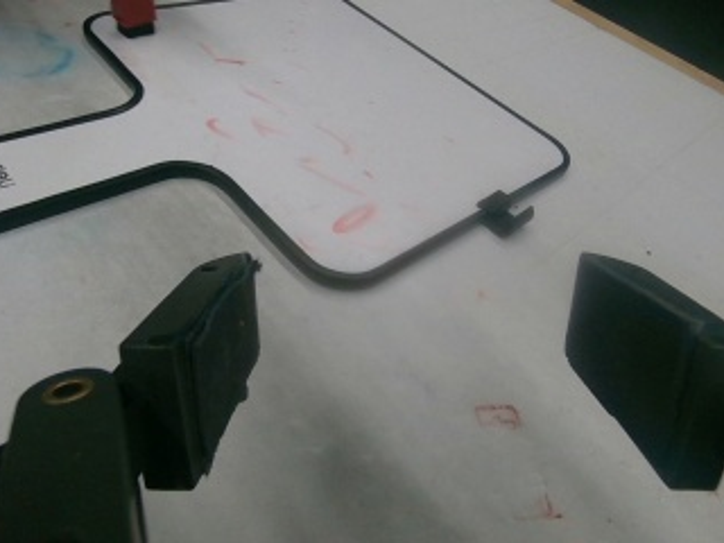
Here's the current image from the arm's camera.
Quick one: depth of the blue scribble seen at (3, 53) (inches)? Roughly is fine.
8

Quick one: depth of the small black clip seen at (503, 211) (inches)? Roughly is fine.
8

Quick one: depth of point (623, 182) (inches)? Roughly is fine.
10

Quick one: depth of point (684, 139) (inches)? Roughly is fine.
12

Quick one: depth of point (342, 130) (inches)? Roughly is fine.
9

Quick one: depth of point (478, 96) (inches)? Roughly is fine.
10

